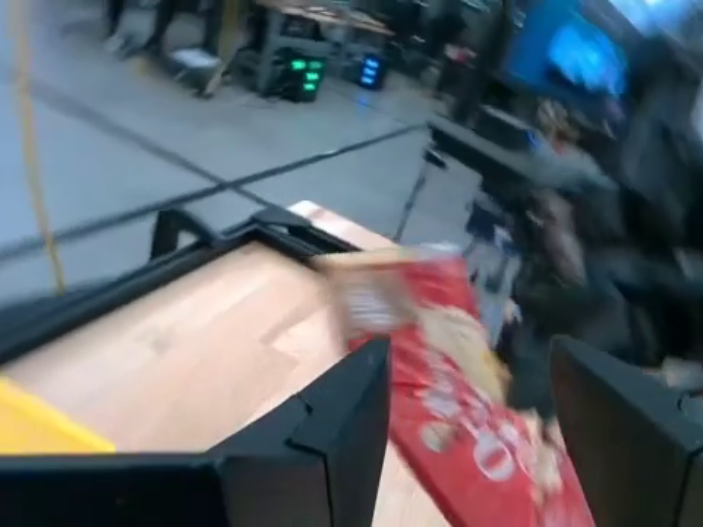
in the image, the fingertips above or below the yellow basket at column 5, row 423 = above
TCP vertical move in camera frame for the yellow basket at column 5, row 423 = down
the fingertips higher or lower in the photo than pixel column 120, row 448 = higher
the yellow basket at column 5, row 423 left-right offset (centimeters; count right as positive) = -24.4
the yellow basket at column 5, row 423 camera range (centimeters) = 26.1
